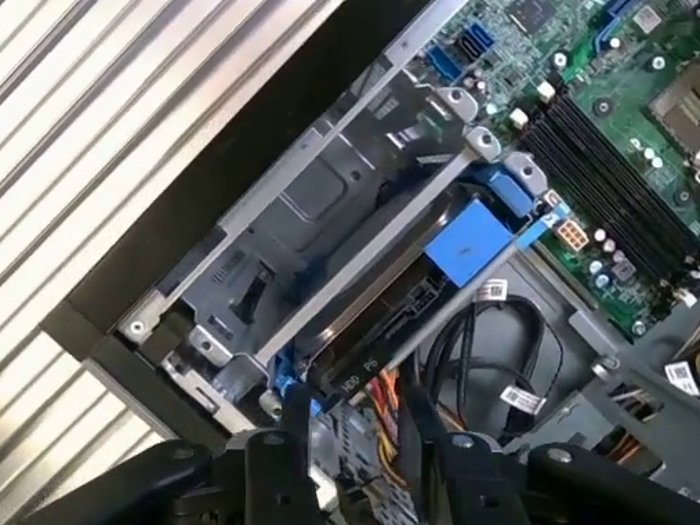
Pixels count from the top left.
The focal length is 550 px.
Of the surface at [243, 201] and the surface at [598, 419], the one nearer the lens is the surface at [243, 201].
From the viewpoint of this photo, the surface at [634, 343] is thirty-eight centimetres away.
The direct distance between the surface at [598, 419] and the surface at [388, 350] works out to eighteen centimetres.
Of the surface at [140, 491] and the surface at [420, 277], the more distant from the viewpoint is the surface at [420, 277].
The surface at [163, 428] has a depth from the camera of nineteen centimetres.
